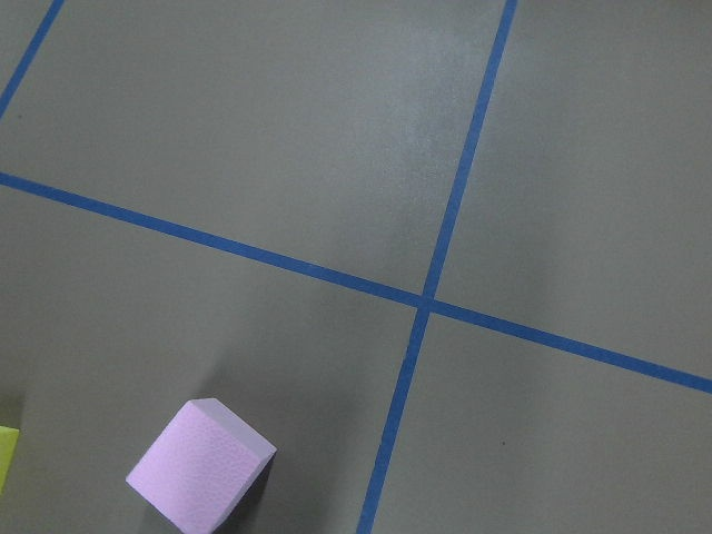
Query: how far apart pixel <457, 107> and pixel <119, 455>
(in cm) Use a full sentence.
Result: Pixel <457, 107> and pixel <119, 455> sit about 38.7 centimeters from each other.
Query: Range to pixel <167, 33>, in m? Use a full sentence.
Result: Pixel <167, 33> appears at a camera distance of 0.463 meters.
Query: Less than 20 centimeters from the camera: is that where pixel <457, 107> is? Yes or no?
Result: No
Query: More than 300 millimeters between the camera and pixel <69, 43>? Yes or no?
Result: Yes
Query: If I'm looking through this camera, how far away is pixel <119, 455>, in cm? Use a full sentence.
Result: The camera is separated from pixel <119, 455> by 37.8 centimeters.
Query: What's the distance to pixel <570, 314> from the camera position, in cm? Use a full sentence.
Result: Seen from the camera, pixel <570, 314> lies at a depth of 39.9 centimeters.
